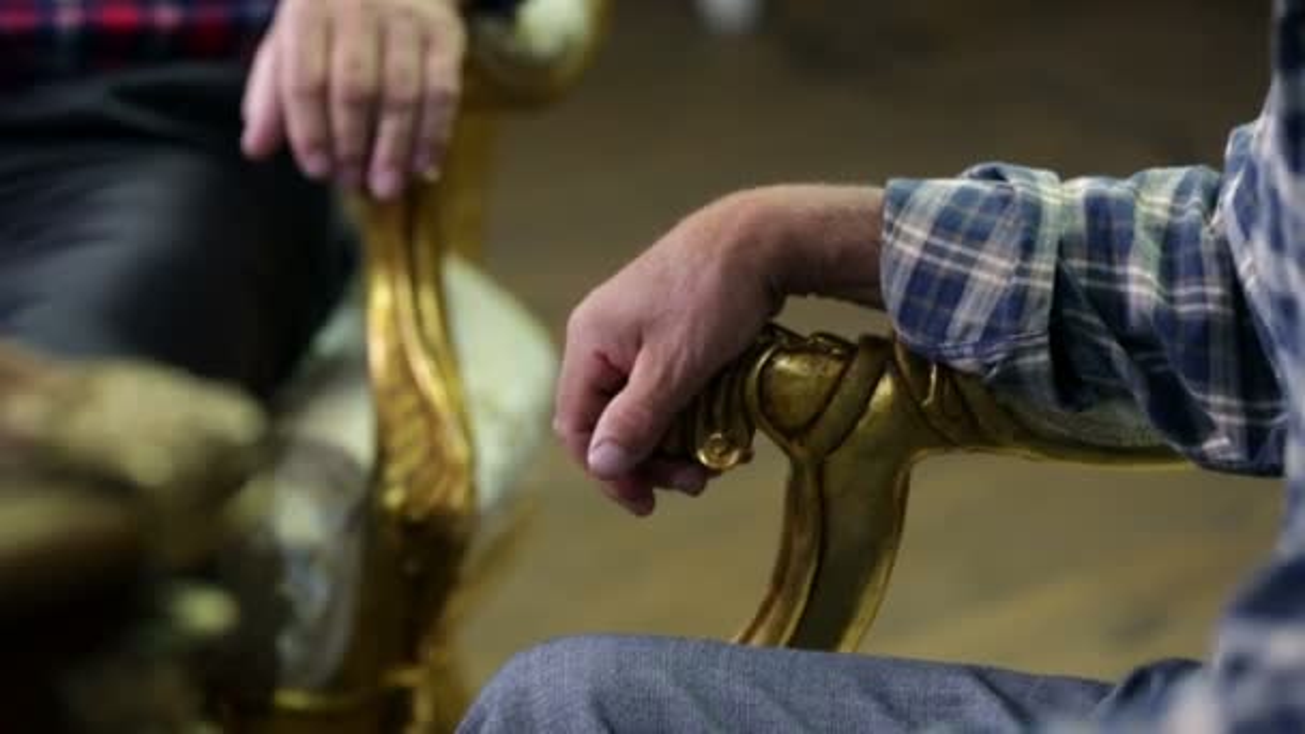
> need width of the shirt cuff at x=975, y=271
Tell me briefly.
The span of the shirt cuff at x=975, y=271 from edge to edge is 0.11 metres.
> Depth to the shirt cuff at x=975, y=271, please. Tell me briefly.
The range from the camera to the shirt cuff at x=975, y=271 is 1.73 metres.
